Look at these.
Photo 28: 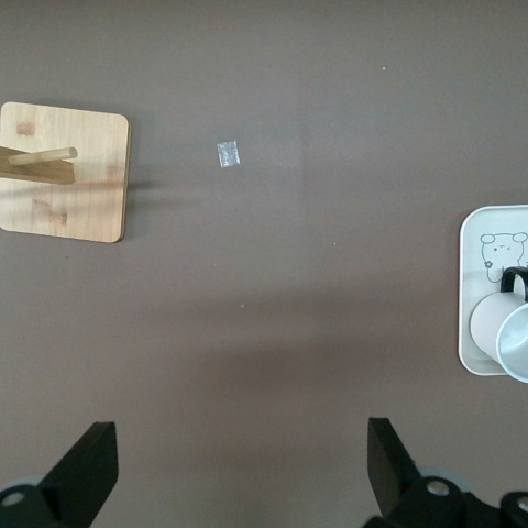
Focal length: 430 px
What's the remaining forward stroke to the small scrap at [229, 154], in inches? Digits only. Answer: 15.1
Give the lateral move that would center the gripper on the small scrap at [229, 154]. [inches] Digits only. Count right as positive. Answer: -1.7
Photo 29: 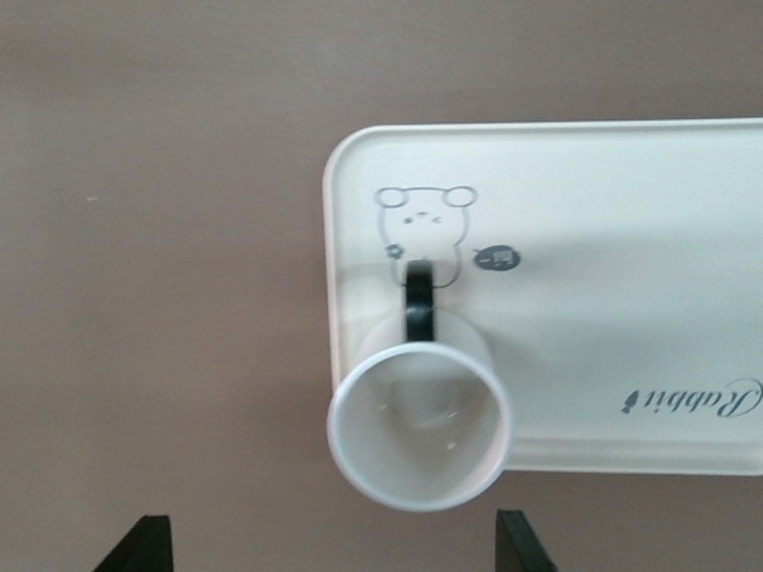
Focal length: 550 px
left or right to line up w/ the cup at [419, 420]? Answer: right
